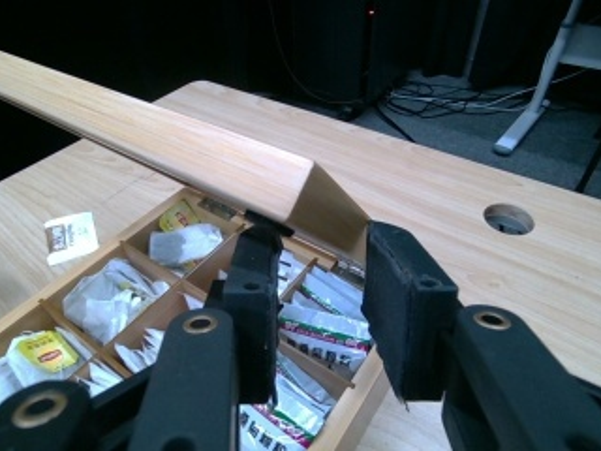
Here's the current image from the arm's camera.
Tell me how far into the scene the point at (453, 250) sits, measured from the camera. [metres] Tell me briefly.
Roughly 0.40 m from the viewpoint.
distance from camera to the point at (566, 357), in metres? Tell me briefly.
About 0.32 m from the camera.
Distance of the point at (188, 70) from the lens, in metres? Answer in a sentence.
I'd say 1.51 m.
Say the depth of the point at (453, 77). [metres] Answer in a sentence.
The depth is 2.25 m.
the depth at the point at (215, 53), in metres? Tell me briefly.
Estimated at 1.60 m.
